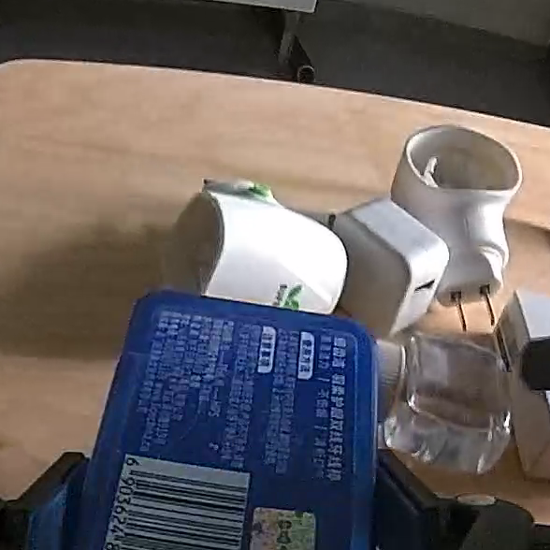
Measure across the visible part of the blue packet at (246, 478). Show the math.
Real span ≈ 5.8 cm
Opposite edges: (77, 475), (375, 482)
Span in pixels = √((375 − 77)² + (482 − 475)²) = 298 px
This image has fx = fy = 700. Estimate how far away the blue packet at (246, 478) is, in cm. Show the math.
Depth = focal length × real span ÷ span in pixels = 700 × 5.8 ÷ 298 = 13.6 cm
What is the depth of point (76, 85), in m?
0.392
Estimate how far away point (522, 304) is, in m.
0.263
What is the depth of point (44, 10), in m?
1.391
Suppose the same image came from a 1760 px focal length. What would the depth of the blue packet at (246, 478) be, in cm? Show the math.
Depth = focal length × real span ÷ span in pixels = 1760 × 5.8 ÷ 298 = 34.3 cm
